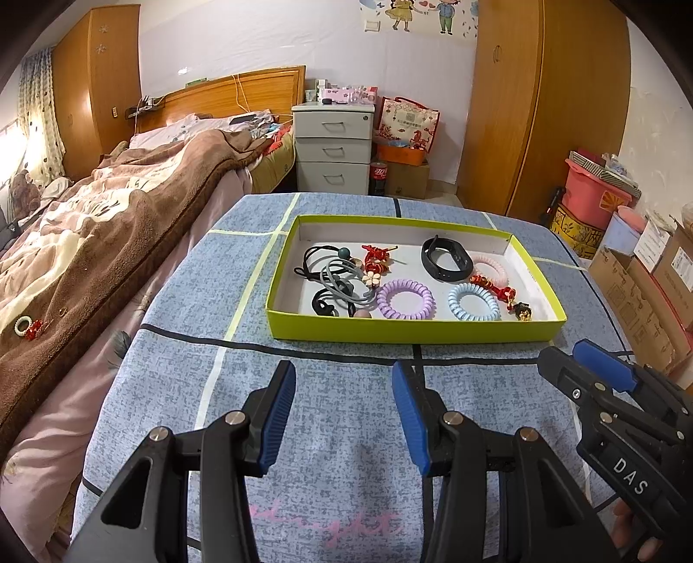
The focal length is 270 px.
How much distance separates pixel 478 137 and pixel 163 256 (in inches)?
61.33

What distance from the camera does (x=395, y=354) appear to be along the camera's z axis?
205 mm

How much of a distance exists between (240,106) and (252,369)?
1.80 meters

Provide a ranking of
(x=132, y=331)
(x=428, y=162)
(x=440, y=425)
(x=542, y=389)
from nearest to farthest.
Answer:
(x=440, y=425), (x=542, y=389), (x=132, y=331), (x=428, y=162)

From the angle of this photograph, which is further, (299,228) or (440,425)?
(299,228)

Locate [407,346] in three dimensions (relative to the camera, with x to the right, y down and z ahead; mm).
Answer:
(53, 39, 210)

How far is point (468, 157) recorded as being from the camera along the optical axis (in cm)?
133.9

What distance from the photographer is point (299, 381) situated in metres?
0.18

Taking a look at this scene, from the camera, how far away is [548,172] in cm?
74.9

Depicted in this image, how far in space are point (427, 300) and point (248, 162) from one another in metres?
0.94

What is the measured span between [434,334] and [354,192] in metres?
1.30

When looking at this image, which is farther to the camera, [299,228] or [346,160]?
[346,160]

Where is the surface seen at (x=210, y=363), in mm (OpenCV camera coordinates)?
(-104, 51, 189)

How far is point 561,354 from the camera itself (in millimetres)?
106

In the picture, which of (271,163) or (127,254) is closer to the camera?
(127,254)

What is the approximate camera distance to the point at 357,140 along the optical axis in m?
1.14

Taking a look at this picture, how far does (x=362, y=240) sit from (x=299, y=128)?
1118 millimetres

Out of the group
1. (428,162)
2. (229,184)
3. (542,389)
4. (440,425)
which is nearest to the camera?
(440,425)

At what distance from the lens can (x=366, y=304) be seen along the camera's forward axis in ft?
0.76

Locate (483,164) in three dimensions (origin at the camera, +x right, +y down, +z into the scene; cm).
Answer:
(74.4, -70.2, 113.1)

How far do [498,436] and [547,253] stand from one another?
0.39 m

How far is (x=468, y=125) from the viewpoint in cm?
127.6

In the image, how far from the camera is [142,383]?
0.542ft
